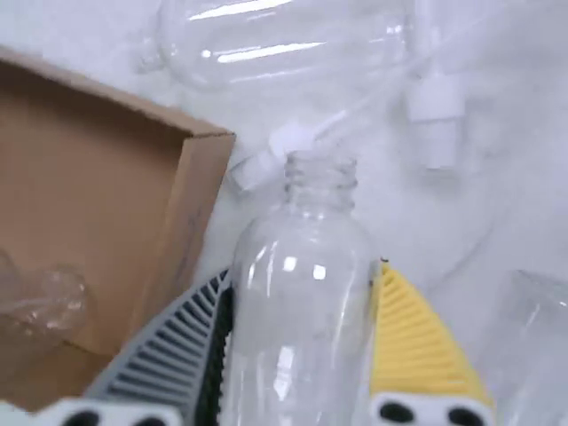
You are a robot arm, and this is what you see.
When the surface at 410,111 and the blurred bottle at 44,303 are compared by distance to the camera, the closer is the surface at 410,111.
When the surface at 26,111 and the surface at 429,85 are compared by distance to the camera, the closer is the surface at 429,85.
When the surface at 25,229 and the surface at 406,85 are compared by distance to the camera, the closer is the surface at 406,85.
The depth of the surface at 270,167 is 199 mm.
